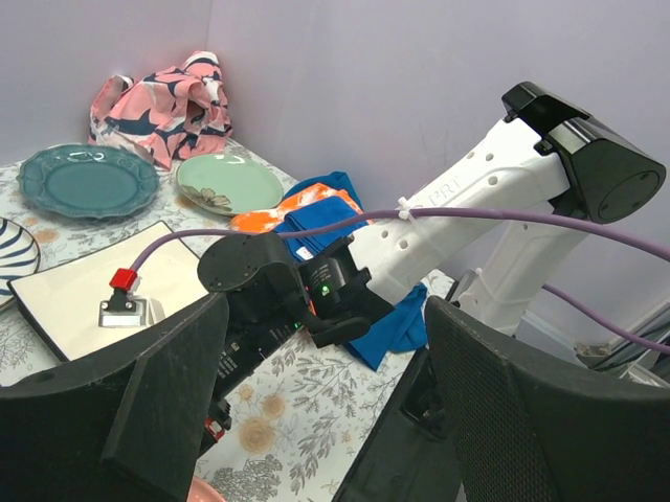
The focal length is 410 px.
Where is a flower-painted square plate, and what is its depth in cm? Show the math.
Pixel: (228, 185)
Edges: (178, 185), (280, 185)
Size in the image = 280 - 178 = 102 px
True size ≈ 19.3 cm
Distance from the camera = focal length * true size / size in the image = 410 * 19.3 / 102 = 77.6 cm
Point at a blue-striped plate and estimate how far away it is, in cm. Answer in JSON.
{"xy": [19, 251], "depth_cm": 53.7}
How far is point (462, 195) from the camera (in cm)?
32.5
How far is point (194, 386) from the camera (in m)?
0.115
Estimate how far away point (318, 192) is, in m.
0.765
